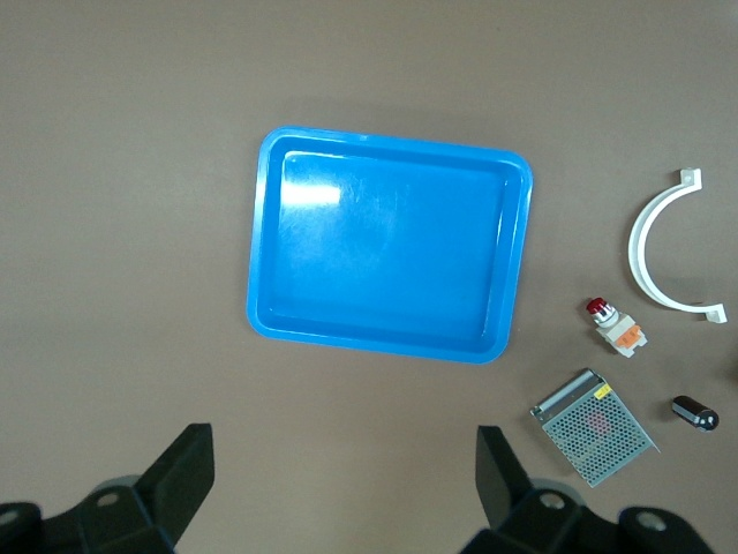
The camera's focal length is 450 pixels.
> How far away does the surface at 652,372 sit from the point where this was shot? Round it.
The surface at 652,372 lies at roughly 0.59 m from the camera.
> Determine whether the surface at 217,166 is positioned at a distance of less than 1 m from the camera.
yes
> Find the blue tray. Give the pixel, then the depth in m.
386,254, 0.58 m
